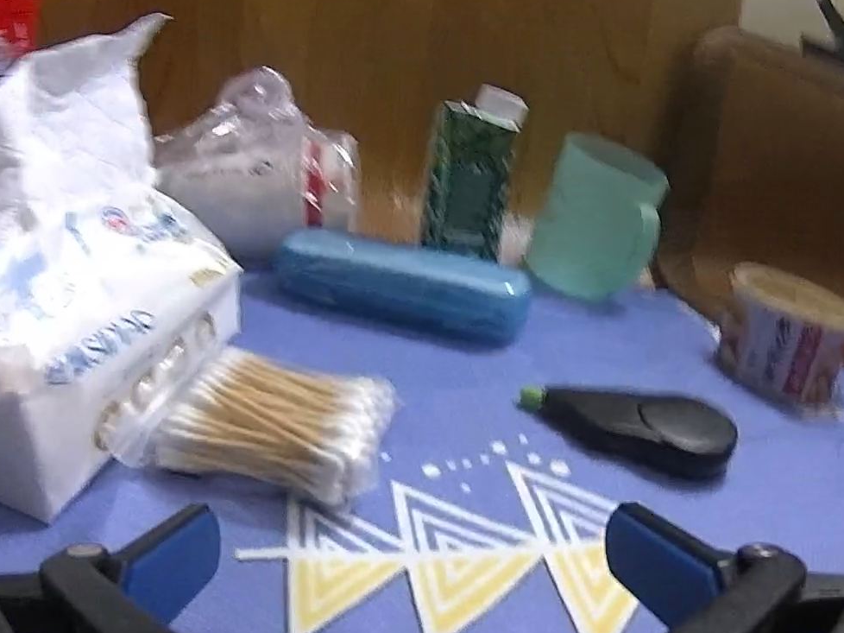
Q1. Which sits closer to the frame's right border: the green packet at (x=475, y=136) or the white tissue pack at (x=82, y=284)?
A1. the green packet

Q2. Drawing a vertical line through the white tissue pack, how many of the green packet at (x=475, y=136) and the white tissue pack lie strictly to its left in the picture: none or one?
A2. none

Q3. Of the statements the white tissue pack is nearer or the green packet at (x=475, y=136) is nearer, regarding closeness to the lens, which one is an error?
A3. the green packet is nearer

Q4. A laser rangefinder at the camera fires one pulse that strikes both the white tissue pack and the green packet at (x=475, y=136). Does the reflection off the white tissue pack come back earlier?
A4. yes

